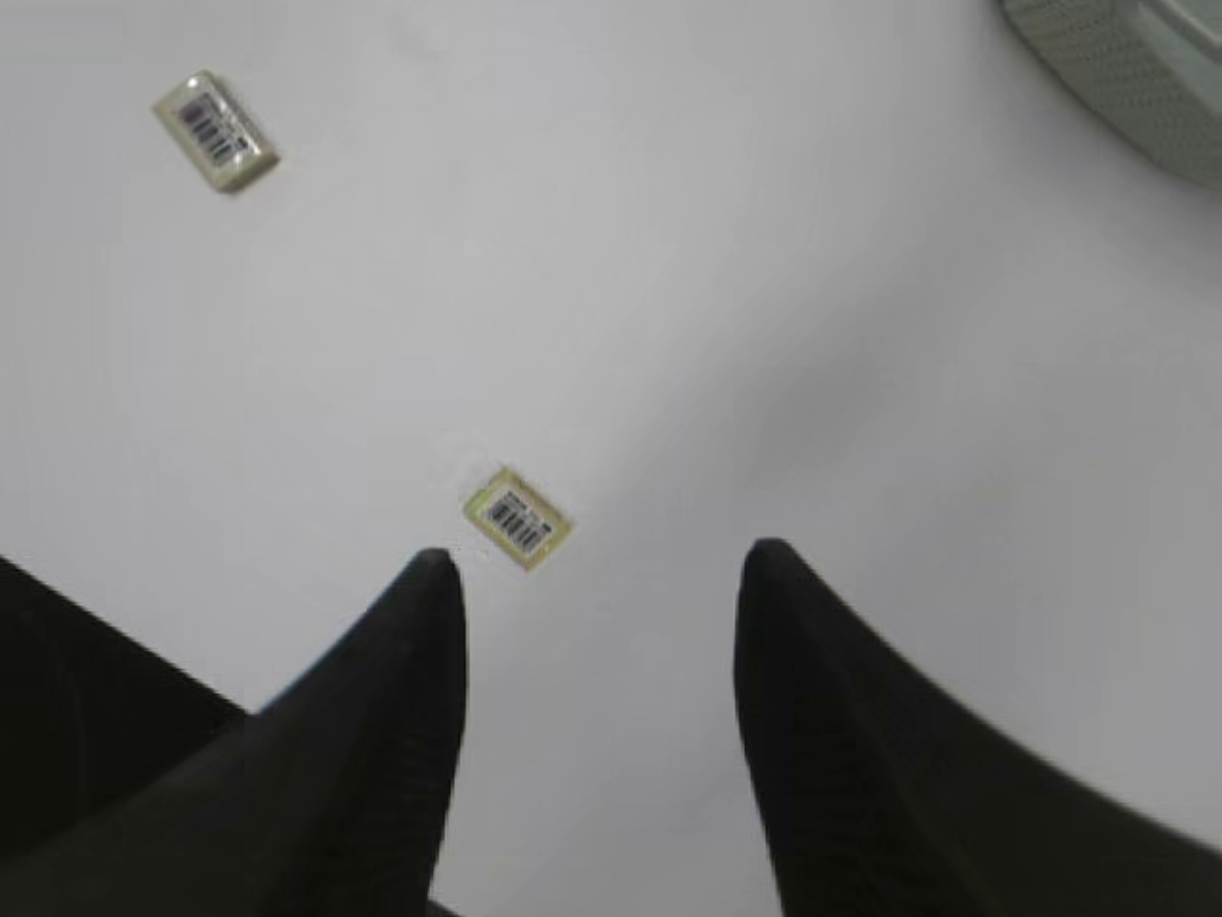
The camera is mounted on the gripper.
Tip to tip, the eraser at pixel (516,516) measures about 33 millimeters.
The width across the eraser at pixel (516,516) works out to 24 millimeters.
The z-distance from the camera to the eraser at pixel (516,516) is 323 millimeters.
